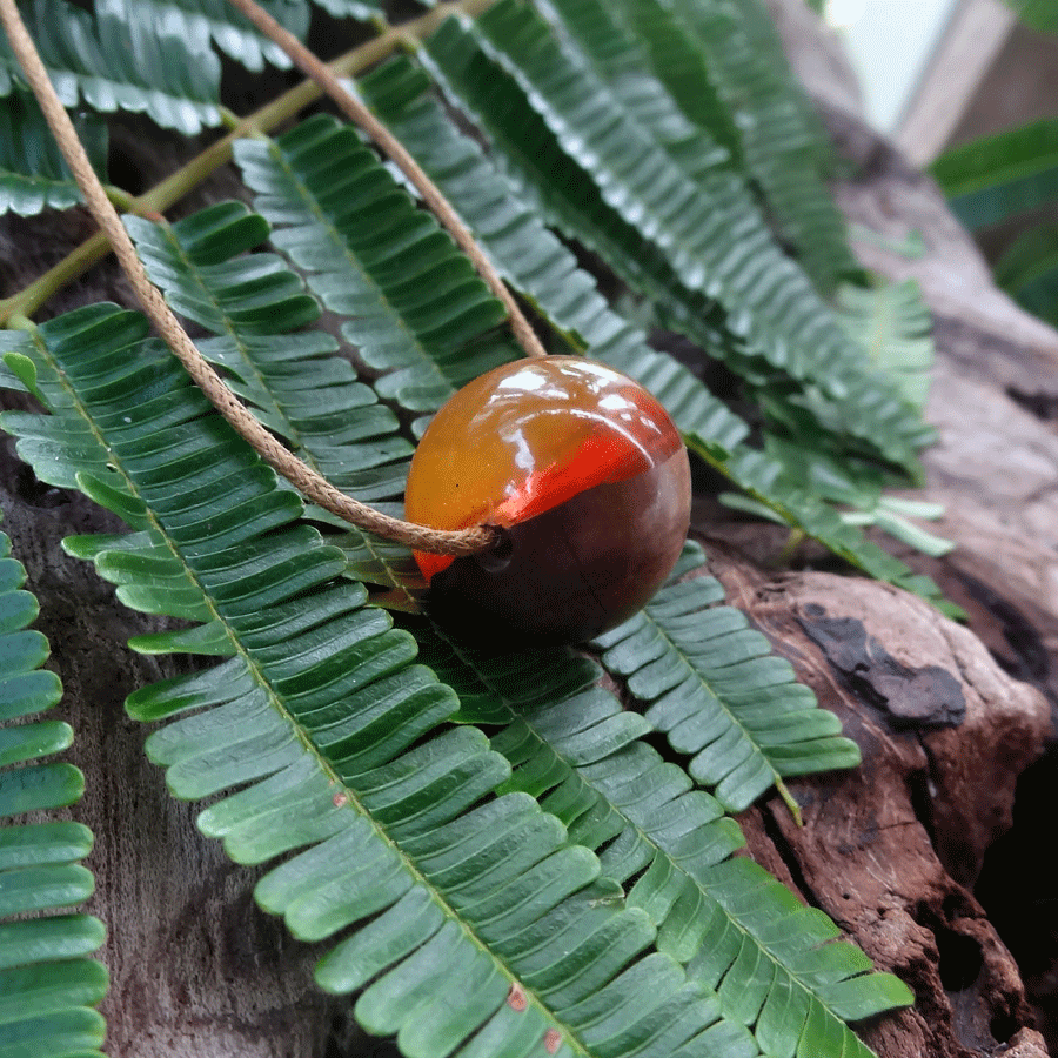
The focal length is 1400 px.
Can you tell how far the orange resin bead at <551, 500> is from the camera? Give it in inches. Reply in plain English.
4.2 in from the camera.
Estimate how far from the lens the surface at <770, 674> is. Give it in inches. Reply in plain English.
About 4.9 in.
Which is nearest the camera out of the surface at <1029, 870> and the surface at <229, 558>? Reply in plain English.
That would be the surface at <229, 558>.
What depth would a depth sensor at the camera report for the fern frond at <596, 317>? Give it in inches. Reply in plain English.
Depth: 5.7 in.
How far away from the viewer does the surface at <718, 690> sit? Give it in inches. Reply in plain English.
I'd say 4.8 in.
